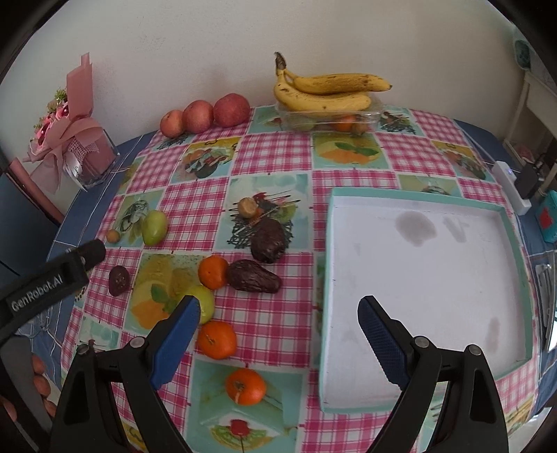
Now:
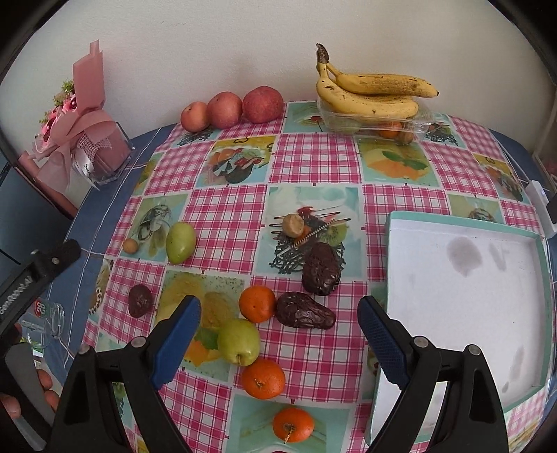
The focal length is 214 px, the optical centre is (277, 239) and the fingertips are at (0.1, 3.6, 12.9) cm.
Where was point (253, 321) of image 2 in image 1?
[210, 287]
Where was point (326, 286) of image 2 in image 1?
[269, 251]
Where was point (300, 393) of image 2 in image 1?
[253, 357]
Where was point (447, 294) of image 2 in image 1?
[396, 262]
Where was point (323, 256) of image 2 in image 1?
[268, 228]
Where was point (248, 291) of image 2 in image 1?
[205, 259]
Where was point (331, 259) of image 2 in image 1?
[276, 231]
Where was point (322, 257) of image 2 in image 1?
[268, 228]
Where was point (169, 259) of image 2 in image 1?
[145, 243]
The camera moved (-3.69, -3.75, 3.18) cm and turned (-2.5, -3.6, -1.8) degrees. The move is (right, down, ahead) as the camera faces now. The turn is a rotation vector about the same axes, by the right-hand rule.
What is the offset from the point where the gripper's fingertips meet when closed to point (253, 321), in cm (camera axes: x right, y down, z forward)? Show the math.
In image 1: (210, 287)
Lens distortion: small
Without the rotation = (210, 287) rotated by (2.5, 3.6, 1.8) degrees = (224, 275)
Parallax in y = 275 - 321 = -46 px
Pixels from centre = 275 - 239 = 36 px
Depth = (focal length * move down - pixels from centre * move ahead) / parallax = (214 * (-3.75) - 36 * 3.18) / (-46) = (-802.5 - 114.48) / (-46) = -916.98 / (-46) = 19.9 cm
Right of the camera: about -2.4 cm
Down from the camera: about 8.1 cm
From the fingertips = (right, down, depth) - fingertips = (-2.4, 8.1, 19.9) - (0.1, 3.6, 12.9) = (-2.5, 4.5, 7.0) cm
Is that point where the fingertips would close? no
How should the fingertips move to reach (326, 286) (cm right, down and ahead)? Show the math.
In image 1: (269, 251)
Lens distortion: small
Without the rotation = (269, 251) rotated by (2.5, 3.6, 1.8) degrees = (282, 242)
Parallax in x = 282 - 326 = -44 px
Pixels from centre = 282 - 277 = 5 px
Depth = (focal length * move right - pixels from centre * move ahead) / parallax = (214 * (-3.69) - 5 * 3.18) / (-44) = (-789.66 - 15.9) / (-44) = -805.56 / (-44) = 18.3 cm
Right of the camera = (x - centre x) * depth / focal length = (326 - 277) * 18.3 / 214 = 4.2 cm
Down from the camera = (y - centre y) * depth / focal length = (286 - 239) * 18.3 / 214 = 4.0 cm
From the fingertips = (right, down, depth) - fingertips = (4.2, 4.0, 18.3) - (0.1, 3.6, 12.9) = (4.1, 0.4, 5.4) cm
Is that point where the fingertips would close? no
